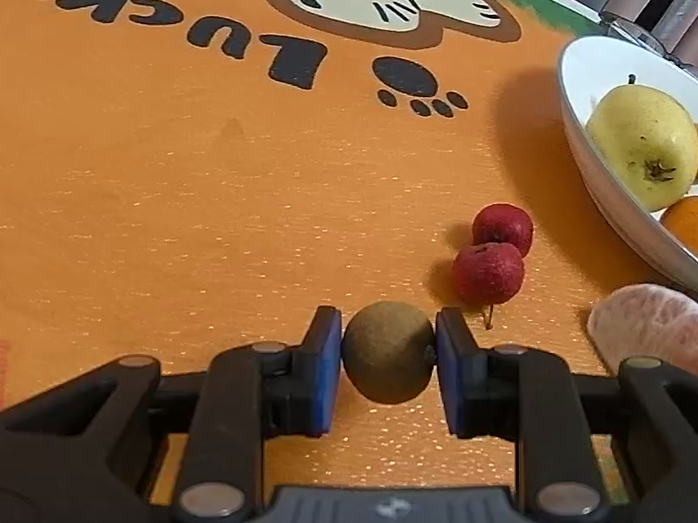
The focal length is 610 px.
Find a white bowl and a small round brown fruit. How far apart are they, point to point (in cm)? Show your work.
White bowl: at (593, 65), depth ≈ 34.5 cm
Small round brown fruit: at (389, 334), depth ≈ 13.8 cm
Offset across the image ≈ 15.9 cm
Depth offset = 34.5 − 13.8 = 20.7 cm
Total distance = √(offset across the image² + depth offset²) = √(15.9² + 20.7²) = 26.1 cm
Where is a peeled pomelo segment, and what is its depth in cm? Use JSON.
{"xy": [639, 319], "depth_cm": 22.7}
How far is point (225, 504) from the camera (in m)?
0.058
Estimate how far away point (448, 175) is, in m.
0.276
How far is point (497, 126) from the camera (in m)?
0.320
